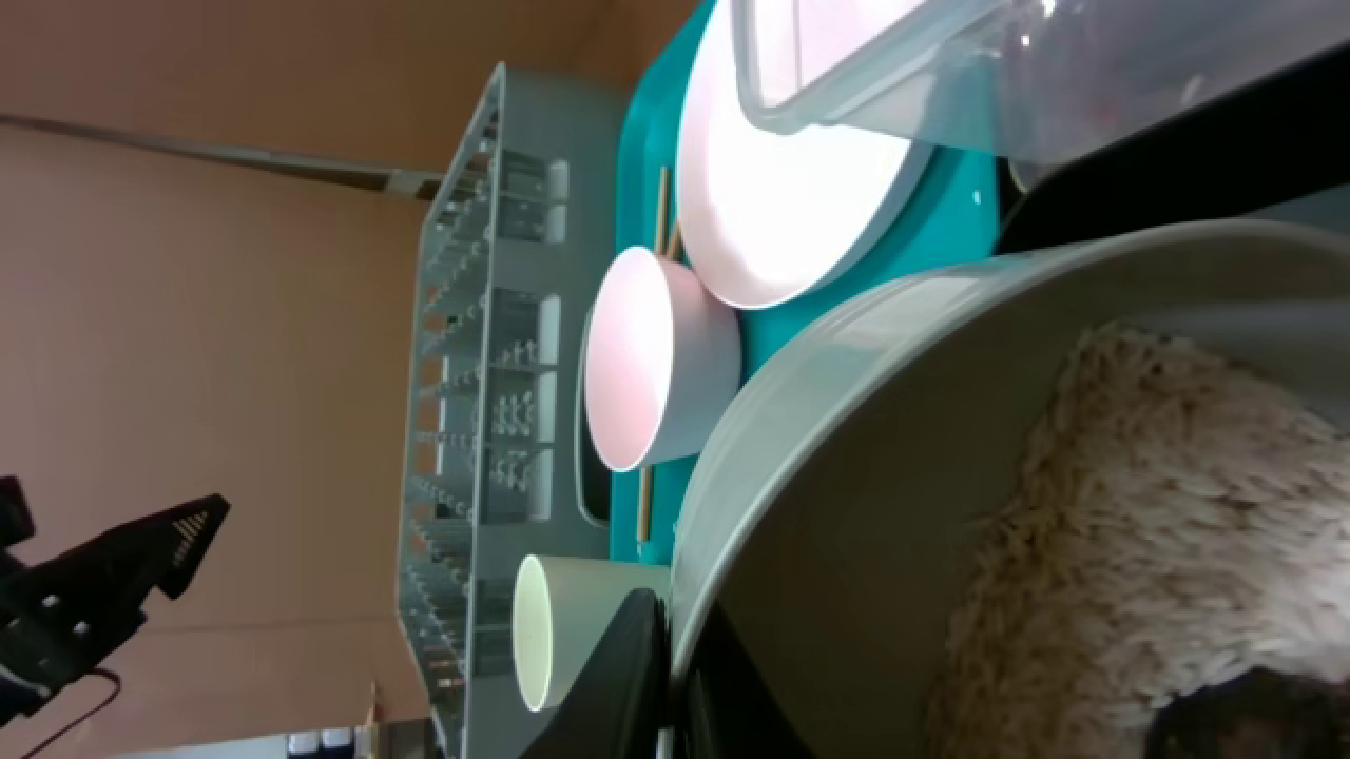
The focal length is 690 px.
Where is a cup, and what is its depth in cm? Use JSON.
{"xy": [570, 589], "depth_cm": 34.3}
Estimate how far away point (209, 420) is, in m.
0.943
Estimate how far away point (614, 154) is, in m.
0.491
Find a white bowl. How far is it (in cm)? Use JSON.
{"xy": [678, 325], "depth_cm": 31.7}
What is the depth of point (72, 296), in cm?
89.7
